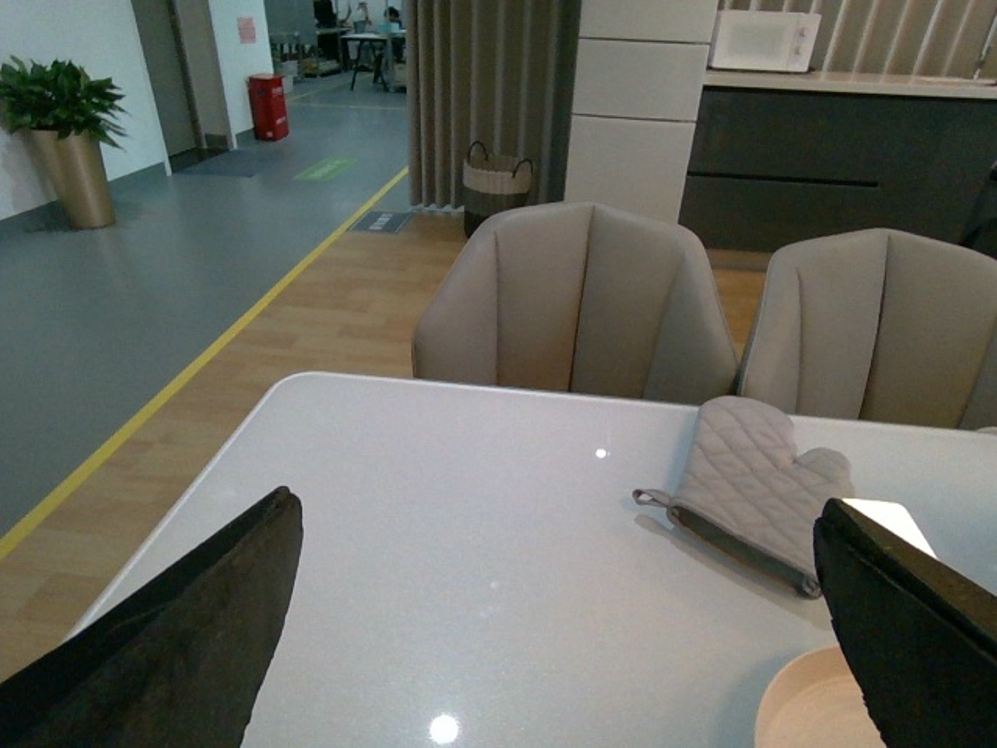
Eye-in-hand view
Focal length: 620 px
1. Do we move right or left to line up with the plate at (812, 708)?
Right
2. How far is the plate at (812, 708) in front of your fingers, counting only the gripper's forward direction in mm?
179 millimetres
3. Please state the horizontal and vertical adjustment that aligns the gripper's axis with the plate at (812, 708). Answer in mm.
210 millimetres right, 340 millimetres down
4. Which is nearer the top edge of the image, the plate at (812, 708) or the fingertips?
The fingertips
